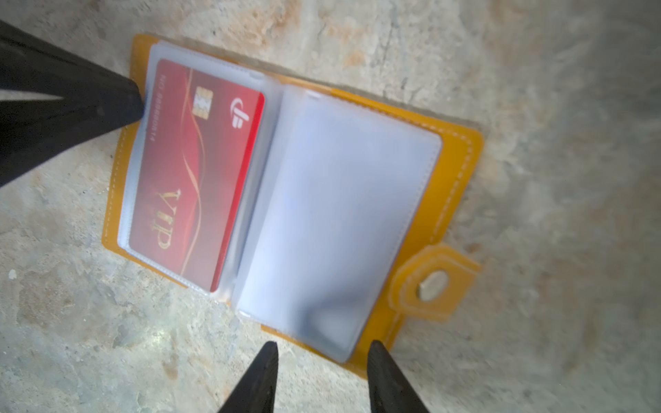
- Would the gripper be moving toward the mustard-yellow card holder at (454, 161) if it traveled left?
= Nope.
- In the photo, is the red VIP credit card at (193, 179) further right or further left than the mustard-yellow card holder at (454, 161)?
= left
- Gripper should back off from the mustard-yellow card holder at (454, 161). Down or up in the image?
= down
